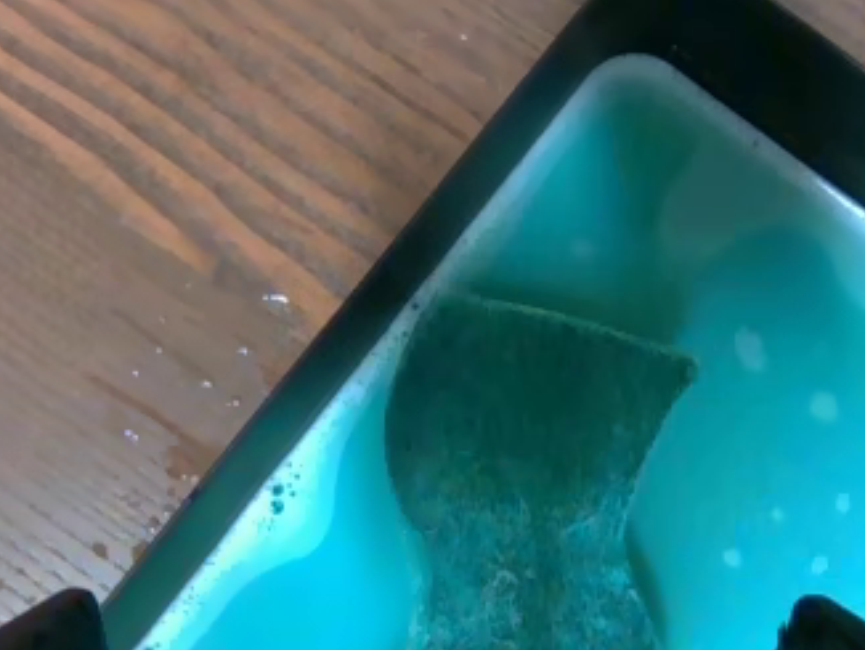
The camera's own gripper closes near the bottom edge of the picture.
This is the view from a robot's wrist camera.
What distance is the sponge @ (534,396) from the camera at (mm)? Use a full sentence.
From where the picture was taken, the sponge @ (534,396) is about 190 mm away.
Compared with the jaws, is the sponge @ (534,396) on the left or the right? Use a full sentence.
In the photo, the sponge @ (534,396) is found to the right of the gripper.
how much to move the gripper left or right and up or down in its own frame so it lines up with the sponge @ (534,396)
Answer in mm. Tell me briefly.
It's 21 mm to the right and 23 mm down.
